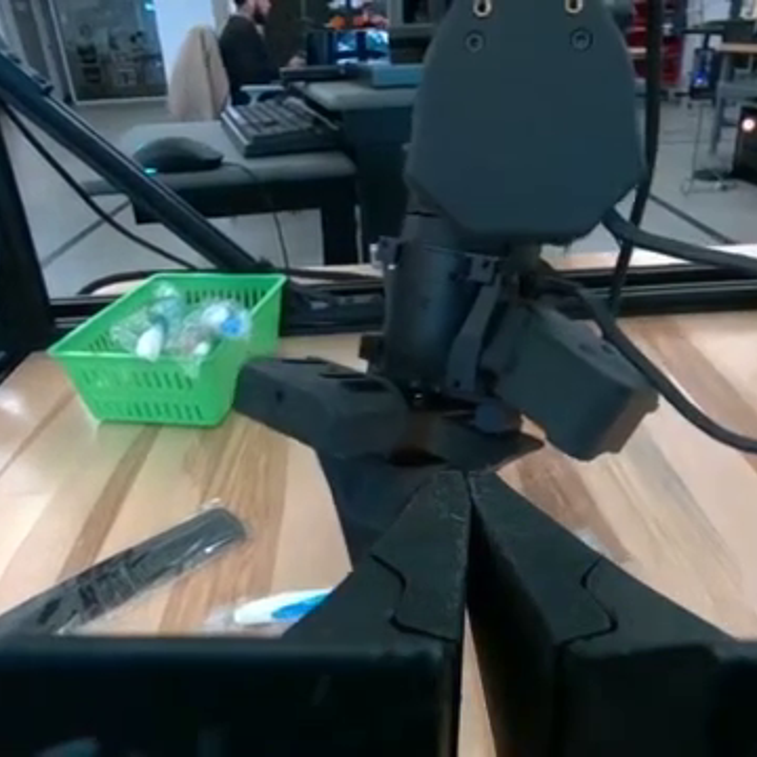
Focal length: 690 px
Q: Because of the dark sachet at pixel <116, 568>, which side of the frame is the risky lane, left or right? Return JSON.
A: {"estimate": "left"}
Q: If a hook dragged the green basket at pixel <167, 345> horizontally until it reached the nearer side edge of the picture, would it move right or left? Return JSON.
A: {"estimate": "left"}
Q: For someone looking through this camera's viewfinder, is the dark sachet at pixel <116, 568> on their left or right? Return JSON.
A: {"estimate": "left"}
